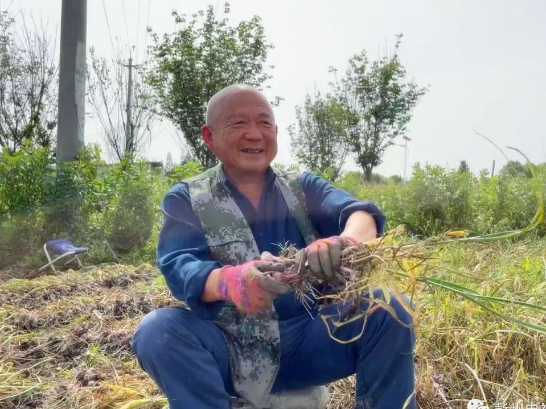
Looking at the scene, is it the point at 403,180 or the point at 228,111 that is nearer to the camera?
the point at 228,111

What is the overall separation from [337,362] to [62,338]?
199cm

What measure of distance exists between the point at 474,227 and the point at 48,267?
14.7 feet

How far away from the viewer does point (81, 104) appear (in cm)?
671

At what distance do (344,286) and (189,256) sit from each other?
0.46 m

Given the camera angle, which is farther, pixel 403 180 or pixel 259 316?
pixel 403 180

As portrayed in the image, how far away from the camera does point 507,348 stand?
213cm

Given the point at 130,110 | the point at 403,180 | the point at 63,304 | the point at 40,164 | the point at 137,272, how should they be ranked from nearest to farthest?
the point at 63,304
the point at 137,272
the point at 40,164
the point at 403,180
the point at 130,110

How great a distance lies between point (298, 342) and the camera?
159cm

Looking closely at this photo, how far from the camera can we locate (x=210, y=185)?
5.89 ft

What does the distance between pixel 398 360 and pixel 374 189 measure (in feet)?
21.5

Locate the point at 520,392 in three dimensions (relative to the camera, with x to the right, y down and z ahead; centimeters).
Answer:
(88, 67, 189)

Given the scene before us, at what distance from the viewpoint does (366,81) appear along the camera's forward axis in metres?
15.6

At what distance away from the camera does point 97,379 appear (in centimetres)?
240

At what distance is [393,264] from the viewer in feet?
4.66

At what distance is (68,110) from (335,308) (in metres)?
5.89

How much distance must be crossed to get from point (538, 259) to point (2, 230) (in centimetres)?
526

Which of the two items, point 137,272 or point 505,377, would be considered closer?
point 505,377

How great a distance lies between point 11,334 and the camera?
3.13 metres

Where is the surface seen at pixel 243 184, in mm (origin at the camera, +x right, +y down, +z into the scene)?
(-98, -68, 1829)

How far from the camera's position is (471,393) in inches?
78.9

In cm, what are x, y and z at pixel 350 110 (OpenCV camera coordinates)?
(228, -276, 1582)

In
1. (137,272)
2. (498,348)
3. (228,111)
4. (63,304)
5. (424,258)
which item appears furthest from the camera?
(137,272)
